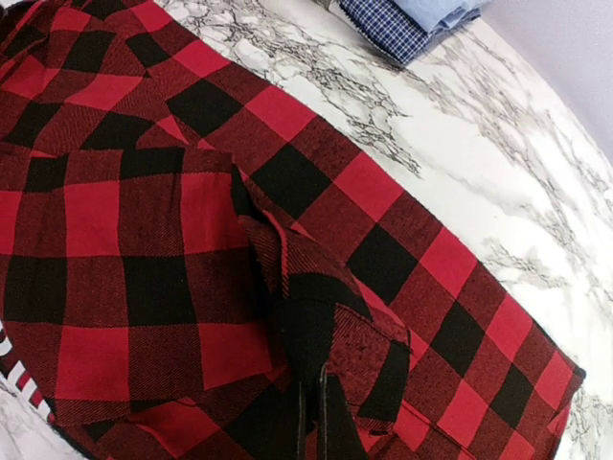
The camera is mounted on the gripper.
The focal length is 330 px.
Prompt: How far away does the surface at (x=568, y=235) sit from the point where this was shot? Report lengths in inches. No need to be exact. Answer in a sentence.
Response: The camera is 10 inches from the surface at (x=568, y=235).

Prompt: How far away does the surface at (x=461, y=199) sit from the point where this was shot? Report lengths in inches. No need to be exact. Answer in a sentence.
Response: The camera is 9 inches from the surface at (x=461, y=199).

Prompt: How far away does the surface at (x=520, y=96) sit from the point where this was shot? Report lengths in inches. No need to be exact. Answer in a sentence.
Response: The camera is 12 inches from the surface at (x=520, y=96).

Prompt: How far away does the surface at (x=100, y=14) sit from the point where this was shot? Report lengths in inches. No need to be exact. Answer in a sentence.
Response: The camera is 8 inches from the surface at (x=100, y=14).

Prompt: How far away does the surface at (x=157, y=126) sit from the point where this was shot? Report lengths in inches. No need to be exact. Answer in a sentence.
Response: The camera is 7 inches from the surface at (x=157, y=126).

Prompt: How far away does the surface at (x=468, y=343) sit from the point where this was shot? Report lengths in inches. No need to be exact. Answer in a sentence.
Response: The camera is 8 inches from the surface at (x=468, y=343).

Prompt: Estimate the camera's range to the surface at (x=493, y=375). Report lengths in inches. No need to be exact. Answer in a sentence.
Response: Its depth is about 8 inches.

